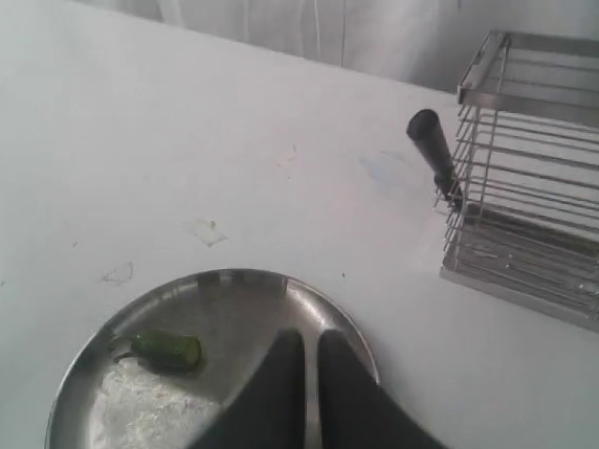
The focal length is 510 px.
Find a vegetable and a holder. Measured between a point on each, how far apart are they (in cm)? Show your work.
Vegetable: pixel (165, 352), depth ~ 45.0 cm
Holder: pixel (556, 177), depth ~ 62.7 cm
Offset in the image plane ~ 45.7 cm
Depth offset = 62.7 - 45.0 = 17.7 cm
Straight-line distance = sqrt(offset in the image plane**2 + depth offset**2) = sqrt(45.7**2 + 17.7**2) = 49.0 cm
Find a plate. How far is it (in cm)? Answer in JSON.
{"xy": [86, 389], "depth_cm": 43.2}
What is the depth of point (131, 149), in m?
0.705
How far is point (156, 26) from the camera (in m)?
0.989
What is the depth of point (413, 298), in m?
0.513
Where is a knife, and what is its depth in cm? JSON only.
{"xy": [435, 152], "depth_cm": 38.4}
